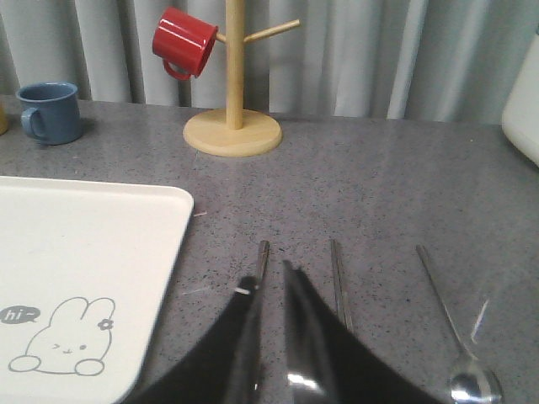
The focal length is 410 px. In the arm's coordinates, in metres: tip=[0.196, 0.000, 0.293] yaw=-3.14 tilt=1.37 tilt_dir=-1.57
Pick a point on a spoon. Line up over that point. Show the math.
Spoon: pixel (474, 385)
Where the gripper would land: (277, 306)
Gap right in the image ≈ 0.142 m
Gap up in the image ≈ 0.099 m, ignoring height (the point only appears below the landing spot because of the viewpoint)
Image right, in the arm's axes = (cos(yaw), sin(yaw)) = (cos(-3.14), sin(-3.14)) = (-1.000, -0.002)
Image up, in the arm's axes = (-sin(yaw), cos(yaw)) = (0.002, -1.000)
Move = gap right * image right + gap up * image up = 0.142 * (-1.000, -0.002) + 0.099 * (0.002, -1.000) = (-0.142, -0.099) m
Target = tip + move = (0.196, 0.000) + (-0.142, -0.099) = (0.054, -0.099) m
Length of the move = sqrt((-0.142)^2 + (-0.099)^2) = 0.173 m
Lined up to begin with (within 0.02 m)? 0.173 >= 0.02, so no
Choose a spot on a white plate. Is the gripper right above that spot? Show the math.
White plate: pixel (88, 248)
Where the gripper would land: (277, 306)
Gap right in the image ≈ -0.177 m
Gap up in the image ≈ 0.228 m
Image right, in the arm's axes = (cos(yaw), sin(yaw)) = (cos(-3.14), sin(-3.14)) = (-1.000, -0.002)
Image up, in the arm's axes = (-sin(yaw), cos(yaw)) = (0.002, -1.000)
Move = gap right * image right + gap up * image up = -0.177 * (-1.000, -0.002) + 0.228 * (0.002, -1.000) = (0.177, -0.228) m
Target = tip + move = (0.196, 0.000) + (0.177, -0.228) = (0.373, -0.228) m
Length of the move = sqrt(0.177^2 + (-0.228)^2) = 0.289 m
Lined up (within 0.02 m)? 0.289 >= 0.02, so no
